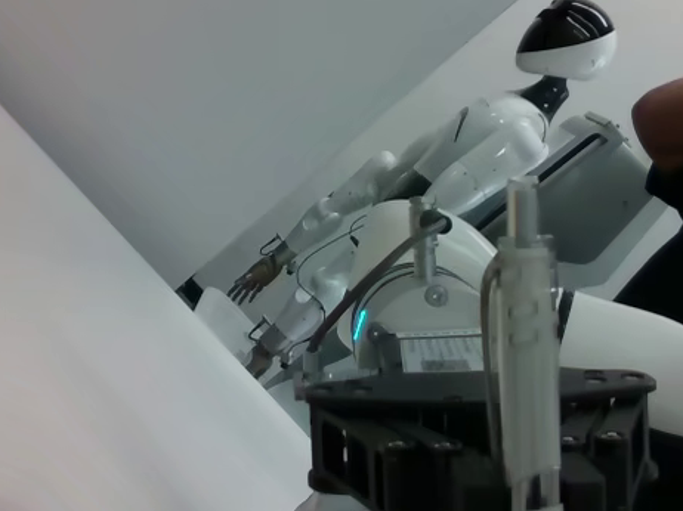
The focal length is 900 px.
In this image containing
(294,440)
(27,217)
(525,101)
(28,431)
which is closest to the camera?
(28,431)

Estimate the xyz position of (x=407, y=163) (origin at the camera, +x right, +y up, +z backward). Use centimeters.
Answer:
(16.6, 23.4, -227.1)

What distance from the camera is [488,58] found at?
8.525 feet

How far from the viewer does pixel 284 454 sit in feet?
2.457

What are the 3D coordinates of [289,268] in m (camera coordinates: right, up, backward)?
(-0.146, -0.035, -2.502)

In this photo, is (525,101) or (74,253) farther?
(525,101)

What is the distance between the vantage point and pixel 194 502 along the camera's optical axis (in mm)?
580

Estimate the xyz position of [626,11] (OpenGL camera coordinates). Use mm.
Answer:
(790, 682, -2538)

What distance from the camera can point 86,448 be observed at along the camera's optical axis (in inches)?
20.54

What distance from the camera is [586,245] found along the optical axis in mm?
2032

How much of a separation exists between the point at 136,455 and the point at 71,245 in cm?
19.5

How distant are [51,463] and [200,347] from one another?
268mm

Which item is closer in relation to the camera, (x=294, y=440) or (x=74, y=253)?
(x=74, y=253)

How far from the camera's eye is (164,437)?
0.603 m

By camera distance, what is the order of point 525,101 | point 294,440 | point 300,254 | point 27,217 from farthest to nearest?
point 300,254, point 525,101, point 294,440, point 27,217

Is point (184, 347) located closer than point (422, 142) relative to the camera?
Yes

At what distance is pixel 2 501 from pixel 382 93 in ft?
1.577

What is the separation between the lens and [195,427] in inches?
25.57

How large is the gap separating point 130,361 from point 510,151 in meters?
1.378

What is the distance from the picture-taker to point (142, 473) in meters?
0.553

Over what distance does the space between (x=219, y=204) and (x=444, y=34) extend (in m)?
0.250

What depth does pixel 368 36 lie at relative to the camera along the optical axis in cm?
77.2

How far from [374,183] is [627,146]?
649 mm
